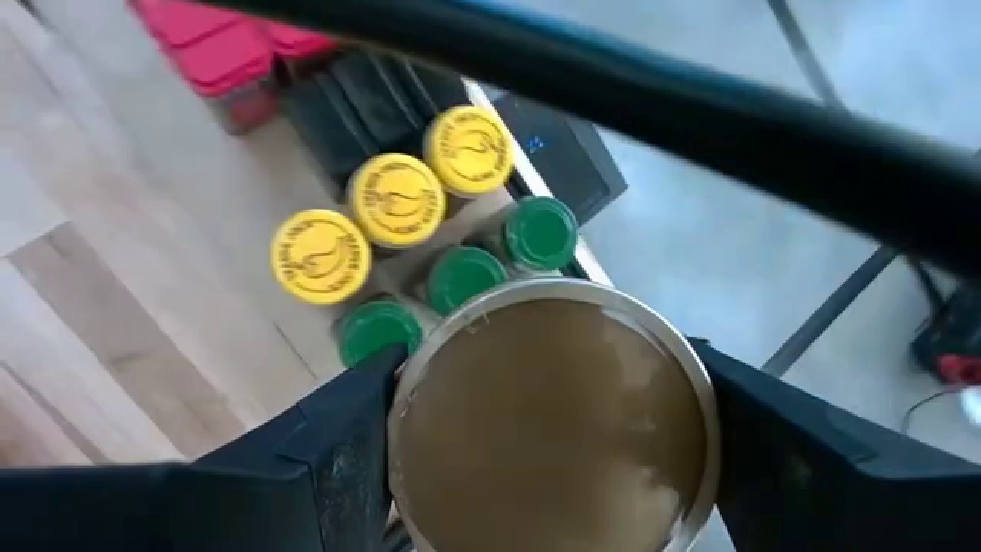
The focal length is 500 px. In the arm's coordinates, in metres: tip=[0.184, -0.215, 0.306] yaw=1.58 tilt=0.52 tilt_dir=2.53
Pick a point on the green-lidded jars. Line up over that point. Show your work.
Green-lidded jars: pixel (501, 249)
Going straight down, the gripper lands at: (546, 364)
Error right in the picture ≈ 0.048 m (as if seen from straight overhead; perspective puts the point's pixel left of the landing spot)
Error up in the picture ≈ 0.048 m
Picture right, in the arm's axes = (cos(yaw), sin(yaw)) = (cos(1.58), sin(1.58)) = (-0.009, 1.000)
Picture up, in the arm's axes = (-sin(yaw), cos(yaw)) = (-1.000, -0.009)
Move = error right * picture right + error up * picture up = 0.048 * (-0.009, 1.000) + 0.048 * (-1.000, -0.009) = (-0.048, 0.048) m
New position = tip + move = (0.184, -0.215) + (-0.048, 0.048) = (0.136, -0.167) m
Distance to move = sqrt((-0.048)^2 + 0.048^2) = 0.068 m
Lined up to begin with (within 0.02 m)? 0.068 >= 0.02, so no
